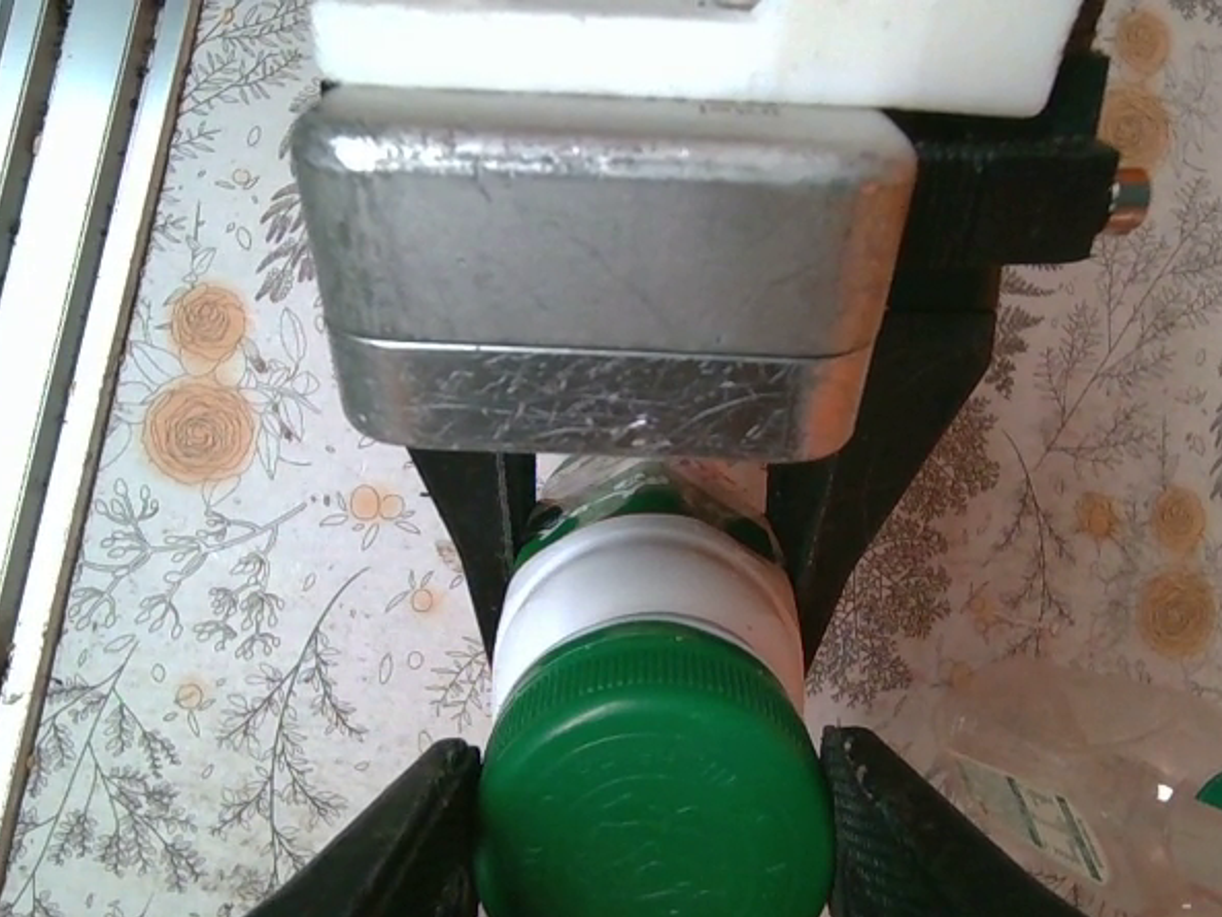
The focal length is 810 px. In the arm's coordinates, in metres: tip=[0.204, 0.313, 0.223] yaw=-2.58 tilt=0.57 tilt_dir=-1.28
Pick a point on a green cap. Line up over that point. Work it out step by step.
Green cap: at (658, 845)
Spot straight below the gripper: (648, 770)
Gap right in the picture ≈ -0.002 m
Gap up in the picture ≈ -0.003 m
Picture right, in the arm's axes = (cos(yaw), sin(yaw)) = (cos(-2.58), sin(-2.58)) = (-0.846, -0.533)
Picture up, in the arm's axes = (-sin(yaw), cos(yaw)) = (0.533, -0.846)
Move = gap right * picture right + gap up * picture up = -0.002 * (-0.846, -0.533) + (-0.003) * (0.533, -0.846) = (0.000, 0.004) m
Goal = tip + move = (0.204, 0.313) + (0.000, 0.004) = (0.204, 0.317) m
Distance to move = sqrt(0.000^2 + 0.004^2) = 0.004 m
Lined up to begin with (within 0.02 m)? 0.004 < 0.02, so yes
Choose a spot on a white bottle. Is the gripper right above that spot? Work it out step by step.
White bottle: at (1119, 784)
Spot straight below the gripper: (648, 770)
Gap right in the picture ≈ 0.160 m
Gap up in the picture ≈ -0.041 m
Picture right, in the arm's axes = (cos(yaw), sin(yaw)) = (cos(-2.58), sin(-2.58)) = (-0.846, -0.533)
Picture up, in the arm's axes = (-sin(yaw), cos(yaw)) = (0.533, -0.846)
Move = gap right * picture right + gap up * picture up = 0.160 * (-0.846, -0.533) + (-0.041) * (0.533, -0.846) = (-0.157, -0.051) m
Goal = tip + move = (0.204, 0.313) + (-0.157, -0.051) = (0.047, 0.262) m
Distance to move = sqrt((-0.157)^2 + (-0.051)^2) = 0.165 m
Lined up (within 0.02 m)? 0.165 >= 0.02, so no
